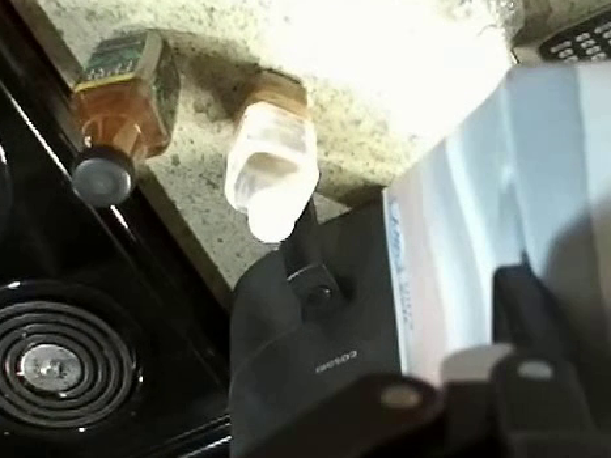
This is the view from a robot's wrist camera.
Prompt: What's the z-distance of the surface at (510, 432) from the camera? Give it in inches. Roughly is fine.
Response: Looks like 4 inches.

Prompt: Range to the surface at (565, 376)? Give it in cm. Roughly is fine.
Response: Looks like 12 centimetres.

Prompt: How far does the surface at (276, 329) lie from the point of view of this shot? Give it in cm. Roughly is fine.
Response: The camera is 81 centimetres from the surface at (276, 329).

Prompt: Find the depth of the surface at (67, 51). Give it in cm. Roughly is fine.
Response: About 84 centimetres from the camera.

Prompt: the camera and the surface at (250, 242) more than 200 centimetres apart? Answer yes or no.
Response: No

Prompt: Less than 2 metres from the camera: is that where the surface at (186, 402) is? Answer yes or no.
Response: Yes

